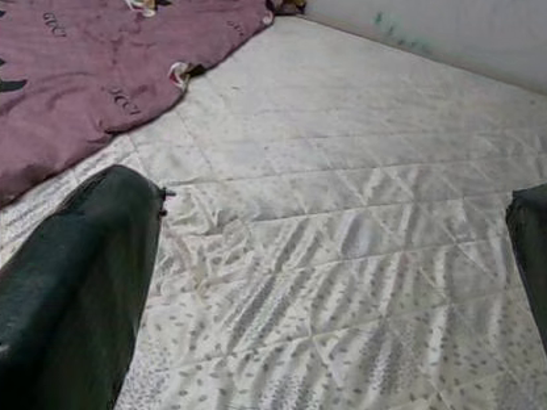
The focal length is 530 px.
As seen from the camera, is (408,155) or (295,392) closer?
(295,392)

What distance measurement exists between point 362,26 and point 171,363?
1059 millimetres

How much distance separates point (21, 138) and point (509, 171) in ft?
2.513

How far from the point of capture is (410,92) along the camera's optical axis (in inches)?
43.38

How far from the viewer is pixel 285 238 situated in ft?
2.245

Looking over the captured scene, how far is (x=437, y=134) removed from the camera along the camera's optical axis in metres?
0.976

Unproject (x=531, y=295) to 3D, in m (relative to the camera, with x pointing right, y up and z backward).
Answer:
(0.047, -0.016, -0.097)

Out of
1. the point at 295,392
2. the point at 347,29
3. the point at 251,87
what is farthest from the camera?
the point at 347,29

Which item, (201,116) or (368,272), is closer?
(368,272)

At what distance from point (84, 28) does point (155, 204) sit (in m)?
1.050

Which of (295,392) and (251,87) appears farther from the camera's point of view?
(251,87)

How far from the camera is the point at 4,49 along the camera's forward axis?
3.043ft

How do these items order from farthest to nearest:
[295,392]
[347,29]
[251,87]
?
[347,29] > [251,87] > [295,392]

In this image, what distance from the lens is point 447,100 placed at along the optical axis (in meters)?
1.102

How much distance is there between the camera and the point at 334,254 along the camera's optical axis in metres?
0.676

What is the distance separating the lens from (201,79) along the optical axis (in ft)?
3.244

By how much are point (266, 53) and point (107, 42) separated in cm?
32.5

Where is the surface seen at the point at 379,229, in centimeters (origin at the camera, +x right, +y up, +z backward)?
(14.4, -3.3, -72.9)

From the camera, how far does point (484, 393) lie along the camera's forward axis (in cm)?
55.0

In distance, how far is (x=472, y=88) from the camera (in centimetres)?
117.7

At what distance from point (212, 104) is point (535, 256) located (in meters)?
0.861

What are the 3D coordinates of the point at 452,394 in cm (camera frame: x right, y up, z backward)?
(18.0, -19.0, -54.2)

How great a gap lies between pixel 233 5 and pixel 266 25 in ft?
0.292
